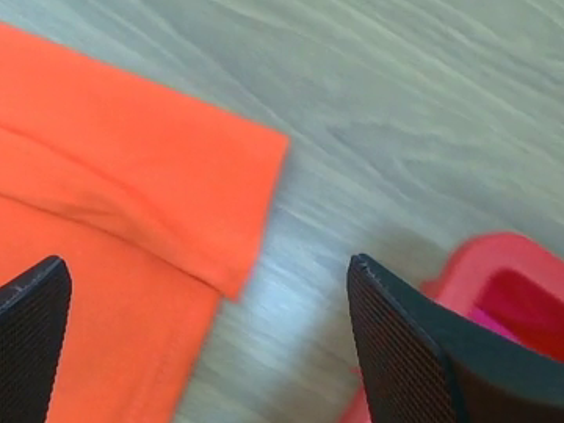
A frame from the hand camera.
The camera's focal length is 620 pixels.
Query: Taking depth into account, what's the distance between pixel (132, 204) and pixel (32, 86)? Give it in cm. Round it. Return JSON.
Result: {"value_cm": 7}
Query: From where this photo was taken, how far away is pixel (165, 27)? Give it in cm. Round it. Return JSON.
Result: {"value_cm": 30}
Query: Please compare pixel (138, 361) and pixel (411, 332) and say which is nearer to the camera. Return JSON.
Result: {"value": "pixel (411, 332)"}
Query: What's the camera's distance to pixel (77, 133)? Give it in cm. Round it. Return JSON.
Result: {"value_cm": 29}
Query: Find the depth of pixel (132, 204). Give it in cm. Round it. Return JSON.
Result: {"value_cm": 29}
